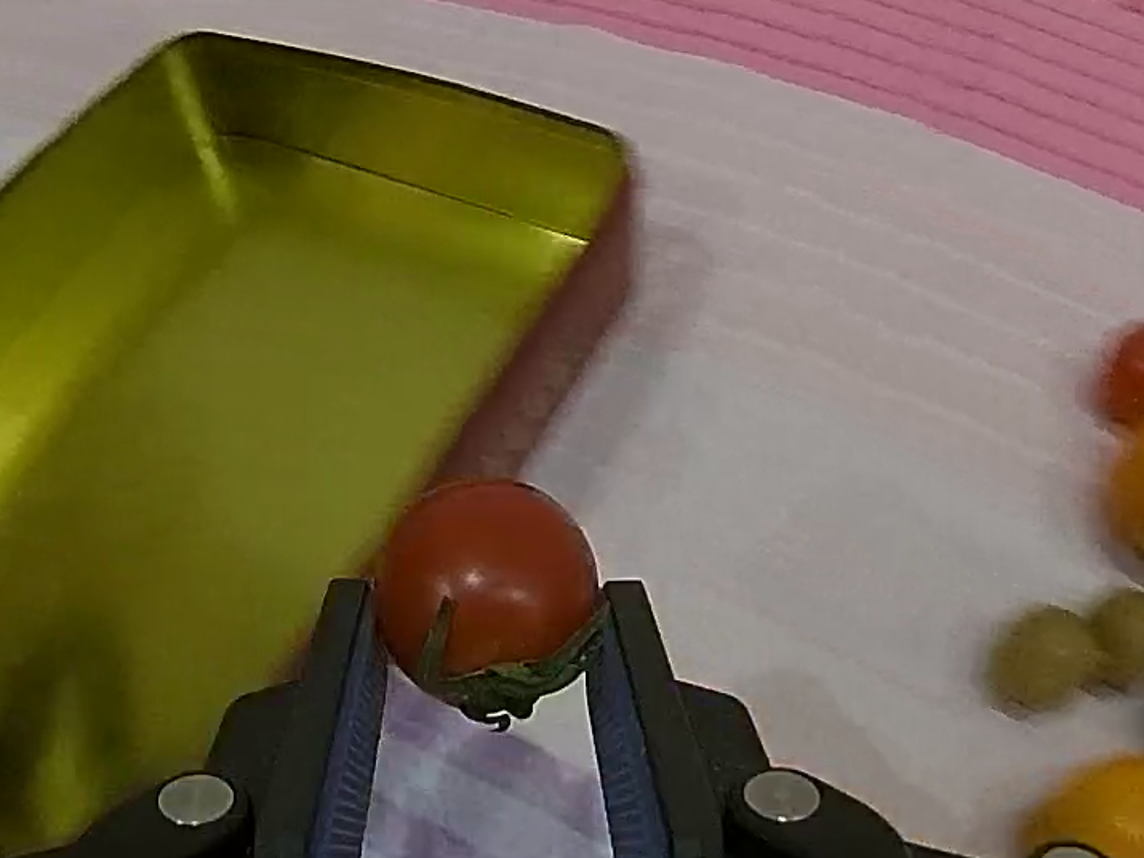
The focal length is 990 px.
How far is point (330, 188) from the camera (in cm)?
32.7
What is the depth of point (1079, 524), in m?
0.223
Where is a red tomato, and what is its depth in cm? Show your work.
Position in the image: (485, 577)
Edge pixels: (436, 698), (545, 493)
Size in pixels = sqrt((545 - 436)^2 + (698 - 493)^2) = 232 px
True size ≈ 2.7 cm
Distance = focal length * true size / size in pixels = 990 * 2.7 / 232 = 11.5 cm
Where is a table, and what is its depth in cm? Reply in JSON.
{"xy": [810, 296], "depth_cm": 27.9}
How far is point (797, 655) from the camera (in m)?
0.215
